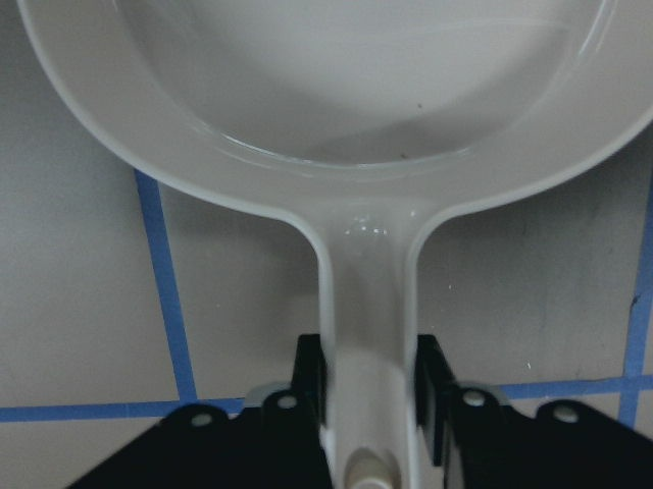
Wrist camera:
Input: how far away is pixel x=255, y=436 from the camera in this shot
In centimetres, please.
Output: 8.9 centimetres
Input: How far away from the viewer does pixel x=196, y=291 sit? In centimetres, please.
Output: 23.8 centimetres
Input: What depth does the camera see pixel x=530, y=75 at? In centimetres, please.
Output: 19.6 centimetres
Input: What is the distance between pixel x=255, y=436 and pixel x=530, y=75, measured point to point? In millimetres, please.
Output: 178 millimetres
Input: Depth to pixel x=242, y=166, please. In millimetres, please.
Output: 191 millimetres
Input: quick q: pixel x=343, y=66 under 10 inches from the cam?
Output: yes
